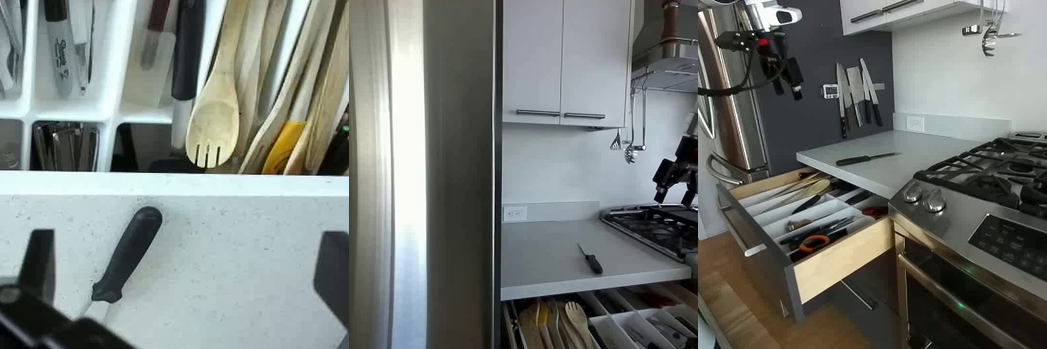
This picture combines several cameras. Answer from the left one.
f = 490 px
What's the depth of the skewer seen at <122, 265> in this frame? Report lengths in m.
About 0.497 meters.
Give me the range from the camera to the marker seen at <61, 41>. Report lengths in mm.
That's 507 millimeters.
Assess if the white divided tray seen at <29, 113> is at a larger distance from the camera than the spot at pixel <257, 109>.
no
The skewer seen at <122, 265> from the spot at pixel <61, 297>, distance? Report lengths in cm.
It's about 8.7 centimeters.
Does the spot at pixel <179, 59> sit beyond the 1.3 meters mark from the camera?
no
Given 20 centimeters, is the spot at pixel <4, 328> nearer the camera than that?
yes
